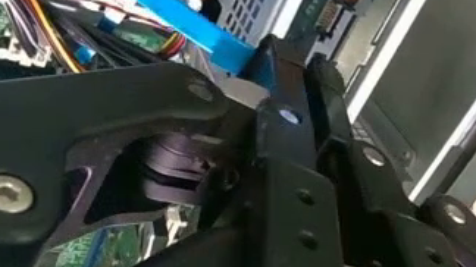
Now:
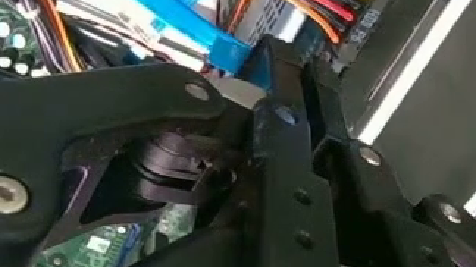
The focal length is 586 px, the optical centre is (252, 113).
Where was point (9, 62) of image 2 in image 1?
out of view
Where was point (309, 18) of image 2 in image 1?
out of view
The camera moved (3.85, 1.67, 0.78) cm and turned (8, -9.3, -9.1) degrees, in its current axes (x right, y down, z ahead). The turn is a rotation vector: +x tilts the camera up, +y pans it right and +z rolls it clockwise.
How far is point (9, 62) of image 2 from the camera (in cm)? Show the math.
In image 1: out of view, so can't triangulate
Estimated depth ≈ 30.8 cm
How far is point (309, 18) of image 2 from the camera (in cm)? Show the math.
In image 1: out of view, so can't triangulate
Estimated depth ≈ 17.6 cm
